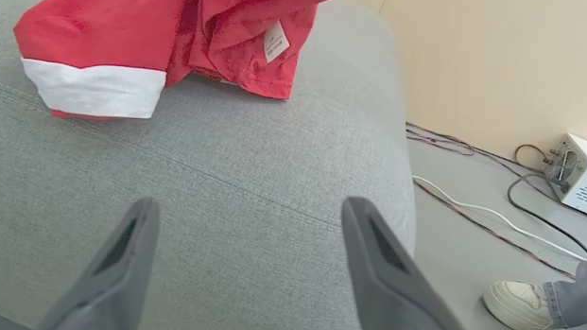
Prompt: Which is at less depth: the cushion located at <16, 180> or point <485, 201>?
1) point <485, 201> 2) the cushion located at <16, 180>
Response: 2

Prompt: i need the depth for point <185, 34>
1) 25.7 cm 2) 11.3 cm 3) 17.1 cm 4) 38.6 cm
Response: 4

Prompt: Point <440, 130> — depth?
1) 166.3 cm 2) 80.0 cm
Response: 1

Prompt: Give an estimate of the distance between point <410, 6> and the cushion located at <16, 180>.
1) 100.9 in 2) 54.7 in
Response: 2

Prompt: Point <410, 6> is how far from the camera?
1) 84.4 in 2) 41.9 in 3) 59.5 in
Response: 3

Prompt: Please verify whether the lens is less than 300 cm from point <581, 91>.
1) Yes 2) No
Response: 1

